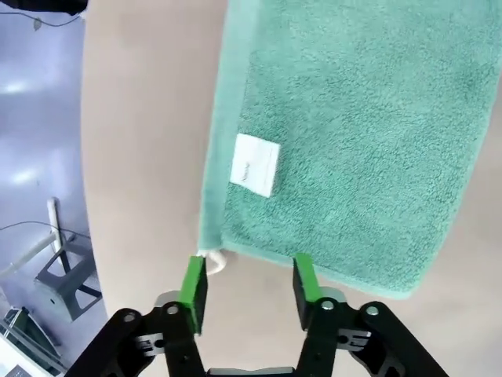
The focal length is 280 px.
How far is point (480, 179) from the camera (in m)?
0.146
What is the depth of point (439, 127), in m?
0.137
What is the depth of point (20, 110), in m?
1.220
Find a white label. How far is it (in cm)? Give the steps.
Location: (258, 164)
Edges: (232, 161), (275, 169)
Apparent size = √((275 − 232)² + (169 − 161)²) = 44 px
Physical size ≈ 2.7 cm
Distance = focal length × physical size ÷ apparent size = 280 × 2.7 ÷ 44 = 17.2 cm
